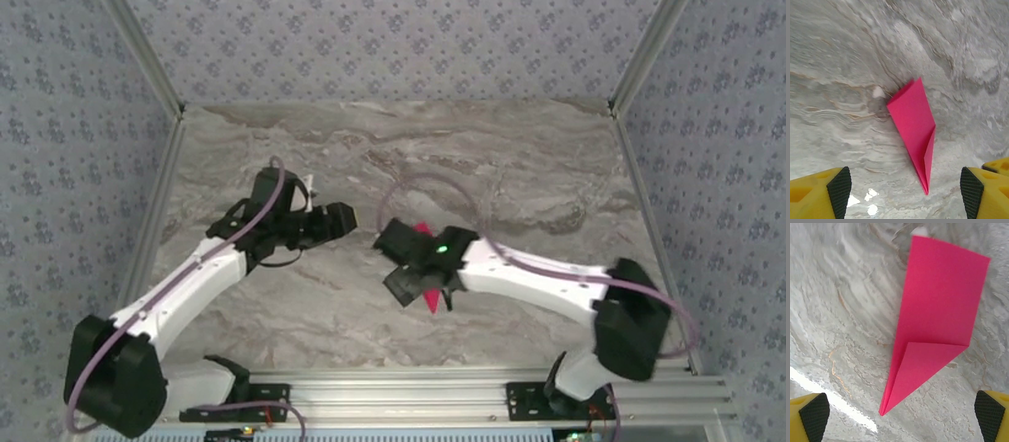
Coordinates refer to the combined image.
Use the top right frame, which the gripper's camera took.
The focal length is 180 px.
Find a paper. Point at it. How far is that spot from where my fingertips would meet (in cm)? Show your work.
Where the fingertips would meet: at (905, 177), depth ~ 9.3 cm
Paper: at (914, 123), depth ~ 30.0 cm
Ahead = object depth - fingertip depth = 30.0 - 9.3 = 20.7 cm
Right of the fingertips ~ 1.8 cm
Down from the fingertips ~ -1.1 cm
Total distance = sqrt(ahead**2 + right**2 + down**2) = sqrt(20.7**2 + 1.8**2 + (-1.1)**2) = 20.8 cm
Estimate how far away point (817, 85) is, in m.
0.211
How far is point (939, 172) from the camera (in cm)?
34.8
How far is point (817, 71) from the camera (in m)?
0.211
